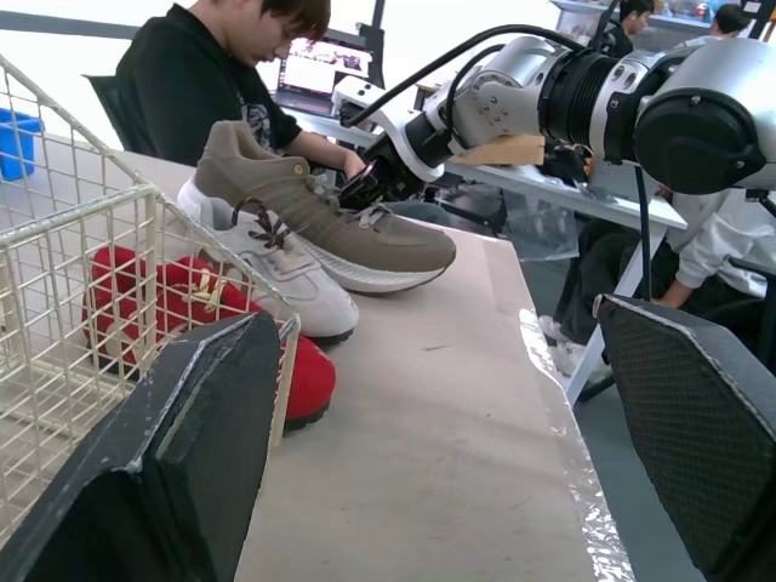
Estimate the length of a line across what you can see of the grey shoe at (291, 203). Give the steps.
Real span: about 23.2 cm
Edges: (204, 155), (431, 281)
Span in the image = sqrt((431 - 204)^2 + (281 - 155)^2) = 260 px
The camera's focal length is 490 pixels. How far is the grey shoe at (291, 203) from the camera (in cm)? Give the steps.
Depth = focal length * real span / span in the image = 490 * 23.2 / 260 = 43.7 cm
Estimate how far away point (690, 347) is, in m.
0.071
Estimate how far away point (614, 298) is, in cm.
9.6
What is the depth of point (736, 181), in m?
0.267
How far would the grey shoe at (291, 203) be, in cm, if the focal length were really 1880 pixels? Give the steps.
Depth = focal length * real span / span in the image = 1880 * 23.2 / 260 = 167.8 cm
